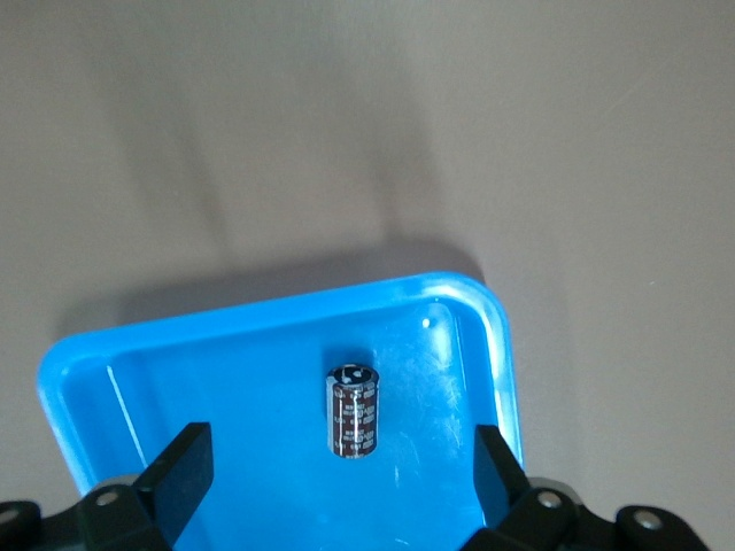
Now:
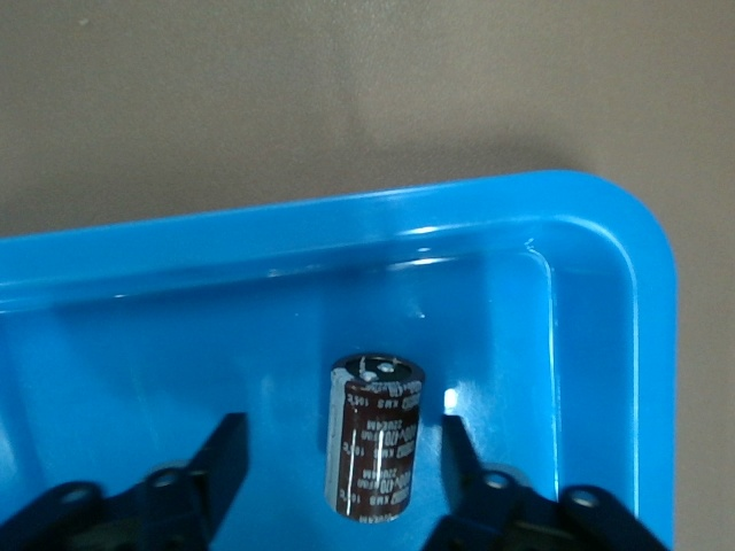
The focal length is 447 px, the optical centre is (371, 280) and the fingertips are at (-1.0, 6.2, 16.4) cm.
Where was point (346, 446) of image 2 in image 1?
[335, 418]
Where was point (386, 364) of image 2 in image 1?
[357, 371]
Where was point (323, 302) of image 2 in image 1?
[321, 336]
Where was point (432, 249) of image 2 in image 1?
[382, 305]
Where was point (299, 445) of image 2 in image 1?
[310, 413]
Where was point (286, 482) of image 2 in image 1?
[307, 438]
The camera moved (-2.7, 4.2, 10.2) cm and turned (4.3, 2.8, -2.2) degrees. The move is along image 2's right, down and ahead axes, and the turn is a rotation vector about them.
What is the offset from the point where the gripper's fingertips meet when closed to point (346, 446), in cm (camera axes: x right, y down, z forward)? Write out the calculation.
In image 1: (335, 418)
Lens distortion: small
Without the rotation = (335, 418) rotated by (-4.3, -2.8, 2.2) degrees = (306, 455)
Shift in x = 306 − 346 = -40 px
Pixels from centre = 306 − 371 = -65 px
Depth = (focal length × move right − pixels from centre × move ahead) ÷ shift = (447 × (-2.7) − (-65) × 10.2) ÷ (-40) = (-1206.9 − (-663)) ÷ (-40) = -543.9 ÷ (-40) = 13.6 cm
Right of the camera = (x − centre x) × depth ÷ focal length = (346 − 371) × 13.6 ÷ 447 = -0.8 cm
Down from the camera = (y − centre y) × depth ÷ focal length = (446 − 280) × 13.6 ÷ 447 = 5.1 cm
Offset = (right, down, depth) − fingertips = (-0.8, 5.1, 13.6) − (-1.0, 6.2, 16.4) = (0.2, -1.1, -2.8) cm
Between the fingers? maybe
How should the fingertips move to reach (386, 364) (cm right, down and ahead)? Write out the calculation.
In image 1: (357, 371)
Lens distortion: small
Without the rotation = (357, 371) rotated by (-4.3, -2.8, 2.2) degrees = (330, 406)
Shift in x = 330 − 386 = -56 px
Pixels from centre = 330 − 371 = -41 px
Depth = (focal length × move right − pixels from centre × move ahead) ÷ shift = (447 × (-2.7) − (-41) × 10.2) ÷ (-56) = (-1206.9 − (-418.2)) ÷ (-56) = -788.7 ÷ (-56) = 14.1 cm
Right of the camera = (x − centre x) × depth ÷ focal length = (386 − 371) × 14.1 ÷ 447 = 0.5 cm
Down from the camera = (y − centre y) × depth ÷ focal length = (364 − 280) × 14.1 ÷ 447 = 2.6 cm
Offset = (right, down, depth) − fingertips = (0.5, 2.6, 14.1) − (-1.0, 6.2, 16.4) = (1.5, -3.6, -2.3) cm
Between the fingers? no
